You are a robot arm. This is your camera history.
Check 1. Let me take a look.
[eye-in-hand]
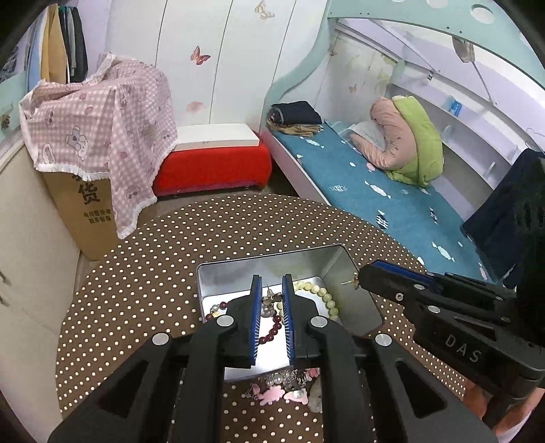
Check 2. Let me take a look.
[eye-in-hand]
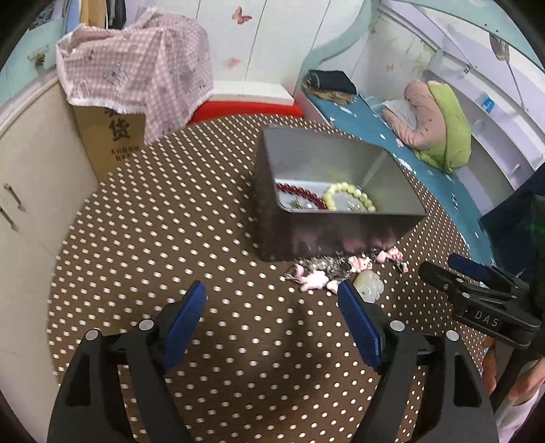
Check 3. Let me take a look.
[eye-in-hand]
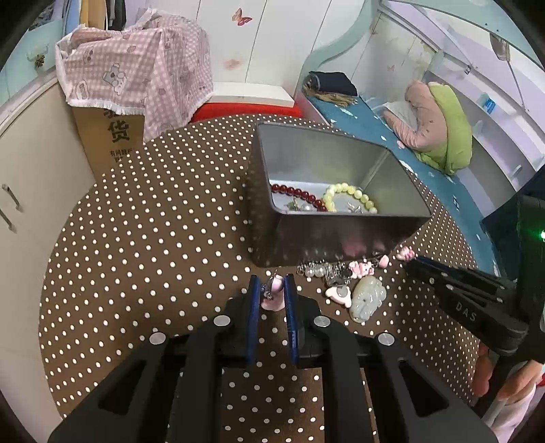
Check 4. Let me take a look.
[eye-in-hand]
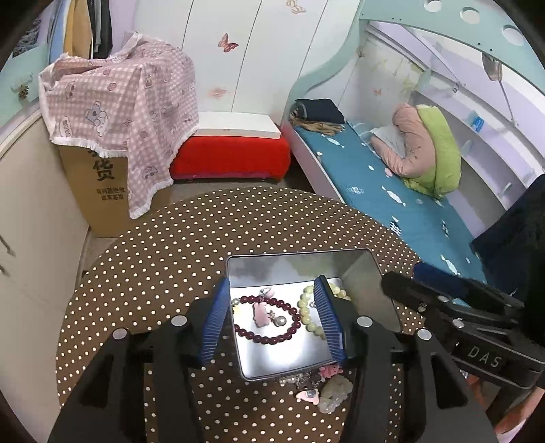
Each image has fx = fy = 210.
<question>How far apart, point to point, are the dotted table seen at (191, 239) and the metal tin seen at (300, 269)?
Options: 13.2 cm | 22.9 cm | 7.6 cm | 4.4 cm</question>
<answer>13.2 cm</answer>
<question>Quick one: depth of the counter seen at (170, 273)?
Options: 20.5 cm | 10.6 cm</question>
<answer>20.5 cm</answer>
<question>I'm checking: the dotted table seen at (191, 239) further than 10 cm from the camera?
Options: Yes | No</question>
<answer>Yes</answer>
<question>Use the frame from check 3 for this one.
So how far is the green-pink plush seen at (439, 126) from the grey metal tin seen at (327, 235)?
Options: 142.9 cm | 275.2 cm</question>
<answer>142.9 cm</answer>
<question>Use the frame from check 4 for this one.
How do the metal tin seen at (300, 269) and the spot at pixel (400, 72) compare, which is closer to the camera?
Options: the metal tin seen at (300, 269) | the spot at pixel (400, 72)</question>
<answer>the metal tin seen at (300, 269)</answer>
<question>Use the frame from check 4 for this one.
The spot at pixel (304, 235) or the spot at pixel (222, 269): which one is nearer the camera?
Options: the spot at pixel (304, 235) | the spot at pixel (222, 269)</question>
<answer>the spot at pixel (222, 269)</answer>
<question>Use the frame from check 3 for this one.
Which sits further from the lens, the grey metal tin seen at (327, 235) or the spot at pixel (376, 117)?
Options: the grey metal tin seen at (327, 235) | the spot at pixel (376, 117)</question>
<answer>the spot at pixel (376, 117)</answer>
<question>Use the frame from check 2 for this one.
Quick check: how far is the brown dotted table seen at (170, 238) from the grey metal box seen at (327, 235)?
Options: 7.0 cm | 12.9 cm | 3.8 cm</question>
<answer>12.9 cm</answer>
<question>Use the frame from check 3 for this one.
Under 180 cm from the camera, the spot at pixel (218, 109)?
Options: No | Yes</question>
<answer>Yes</answer>
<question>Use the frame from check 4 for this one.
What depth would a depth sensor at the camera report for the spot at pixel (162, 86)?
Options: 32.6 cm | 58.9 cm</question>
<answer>58.9 cm</answer>
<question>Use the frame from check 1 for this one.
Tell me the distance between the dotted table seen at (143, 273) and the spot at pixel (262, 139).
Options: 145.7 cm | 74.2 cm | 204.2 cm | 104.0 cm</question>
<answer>145.7 cm</answer>
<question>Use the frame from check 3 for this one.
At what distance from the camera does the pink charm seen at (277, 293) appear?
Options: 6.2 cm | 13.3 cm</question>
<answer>13.3 cm</answer>
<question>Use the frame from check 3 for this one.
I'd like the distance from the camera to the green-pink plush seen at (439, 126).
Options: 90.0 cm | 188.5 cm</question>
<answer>90.0 cm</answer>
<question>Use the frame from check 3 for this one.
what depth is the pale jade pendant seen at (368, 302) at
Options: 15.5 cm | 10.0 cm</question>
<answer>15.5 cm</answer>
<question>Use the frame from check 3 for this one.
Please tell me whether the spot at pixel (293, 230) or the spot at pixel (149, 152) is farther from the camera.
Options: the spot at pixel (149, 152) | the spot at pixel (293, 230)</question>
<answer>the spot at pixel (149, 152)</answer>
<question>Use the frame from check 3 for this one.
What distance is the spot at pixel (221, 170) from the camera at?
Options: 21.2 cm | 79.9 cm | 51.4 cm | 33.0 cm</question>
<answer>21.2 cm</answer>
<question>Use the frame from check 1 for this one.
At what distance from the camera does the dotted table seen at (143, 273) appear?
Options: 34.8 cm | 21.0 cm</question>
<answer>21.0 cm</answer>
